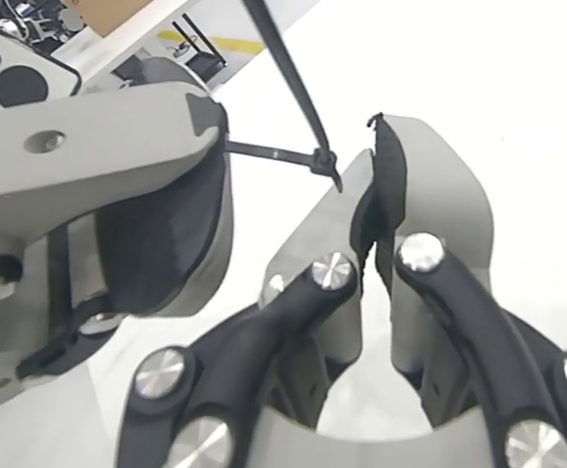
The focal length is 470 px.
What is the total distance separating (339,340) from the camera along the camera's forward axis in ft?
0.297

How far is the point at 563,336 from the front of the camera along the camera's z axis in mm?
169

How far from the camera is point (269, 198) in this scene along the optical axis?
13.66 inches

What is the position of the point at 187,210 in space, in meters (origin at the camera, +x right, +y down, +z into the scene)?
(-0.018, -0.006, 0.100)

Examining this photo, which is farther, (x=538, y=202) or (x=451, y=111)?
(x=451, y=111)

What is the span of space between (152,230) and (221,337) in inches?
1.32

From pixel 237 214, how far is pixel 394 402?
20.0 centimetres

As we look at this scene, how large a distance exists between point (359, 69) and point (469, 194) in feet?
1.060

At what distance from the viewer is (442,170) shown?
0.094 meters

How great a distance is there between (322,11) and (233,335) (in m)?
0.520

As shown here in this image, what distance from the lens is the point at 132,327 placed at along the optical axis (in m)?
0.350

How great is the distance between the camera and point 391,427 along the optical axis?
19.7 cm

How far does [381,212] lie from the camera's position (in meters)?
0.108

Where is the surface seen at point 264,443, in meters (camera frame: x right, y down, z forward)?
(-0.001, 0.028, 0.069)

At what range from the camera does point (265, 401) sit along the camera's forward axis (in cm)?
7.5

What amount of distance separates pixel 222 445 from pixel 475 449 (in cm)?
3.4

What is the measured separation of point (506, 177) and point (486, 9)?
7.51 inches

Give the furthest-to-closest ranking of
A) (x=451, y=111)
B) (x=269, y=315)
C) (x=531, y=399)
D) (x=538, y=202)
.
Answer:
(x=451, y=111)
(x=538, y=202)
(x=269, y=315)
(x=531, y=399)

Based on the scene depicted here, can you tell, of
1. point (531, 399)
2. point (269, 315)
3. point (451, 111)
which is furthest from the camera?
point (451, 111)

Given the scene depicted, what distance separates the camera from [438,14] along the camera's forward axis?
0.356 metres

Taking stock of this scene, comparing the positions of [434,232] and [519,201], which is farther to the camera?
[519,201]

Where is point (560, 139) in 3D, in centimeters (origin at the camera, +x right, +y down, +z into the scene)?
(15.5, -5.1, 21.3)

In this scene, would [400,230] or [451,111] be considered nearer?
[400,230]
